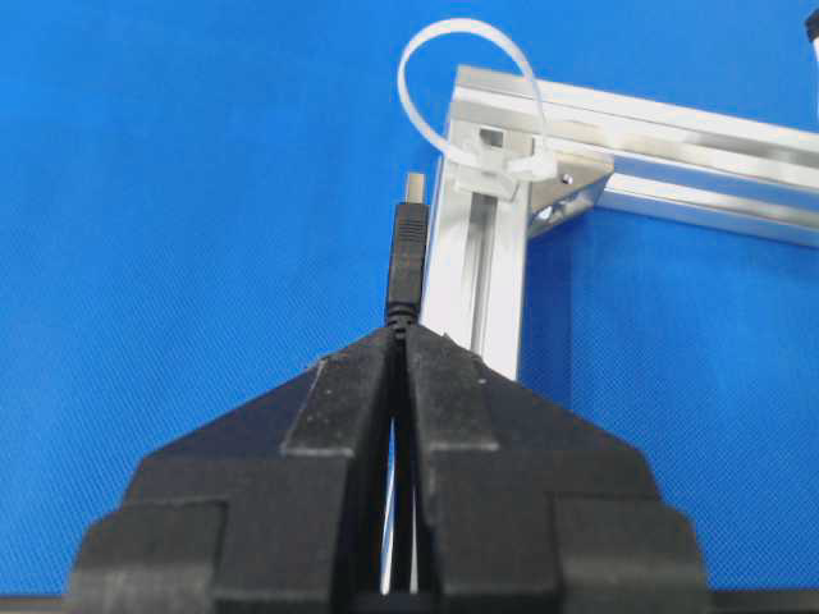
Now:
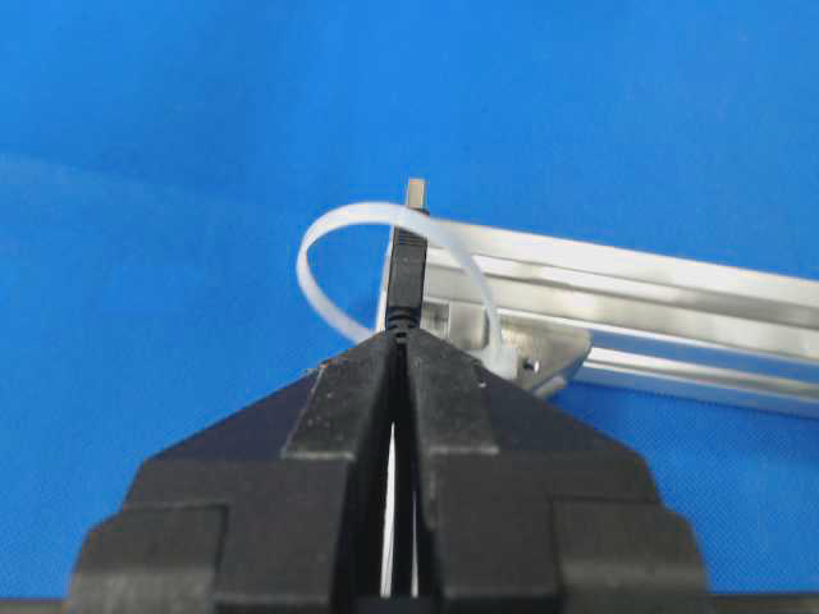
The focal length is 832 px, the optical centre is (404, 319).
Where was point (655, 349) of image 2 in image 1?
[667, 176]
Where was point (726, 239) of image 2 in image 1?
[733, 109]
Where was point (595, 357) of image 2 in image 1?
[616, 184]
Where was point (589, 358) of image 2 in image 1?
[610, 184]
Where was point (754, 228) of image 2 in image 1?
[758, 101]
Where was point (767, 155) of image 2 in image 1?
[772, 45]
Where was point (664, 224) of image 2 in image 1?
[680, 96]
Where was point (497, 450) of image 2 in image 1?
on the gripper
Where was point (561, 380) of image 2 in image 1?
[587, 201]
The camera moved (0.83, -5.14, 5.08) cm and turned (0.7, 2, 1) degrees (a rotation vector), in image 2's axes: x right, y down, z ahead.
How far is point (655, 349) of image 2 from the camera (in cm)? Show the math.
In image 1: (667, 176)
Lens distortion: small
Without the rotation = (667, 176) rotated by (-0.7, -2, -1) degrees = (632, 184)
Disparity in y = 184 - 349 = -165 px
Pixels from centre = 184 - 319 = -135 px
Depth = (focal length × move down - pixels from centre × move ahead) / disparity = (832 × (-5.14) - (-135) × 5.08) / (-165) = (-4276.48 - (-685.8)) / (-165) = -3590.68 / (-165) = 21.8 cm
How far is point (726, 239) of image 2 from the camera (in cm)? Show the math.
In image 1: (733, 109)
Lens distortion: small
Without the rotation = (733, 109) rotated by (-0.7, -2, -1) degrees = (695, 117)
Disparity in y = 117 - 239 = -122 px
Pixels from centre = 117 - 319 = -202 px
Depth = (focal length × move down - pixels from centre × move ahead) / disparity = (832 × (-5.14) - (-202) × 5.08) / (-122) = (-4276.48 - (-1026.16)) / (-122) = -3250.32 / (-122) = 26.6 cm
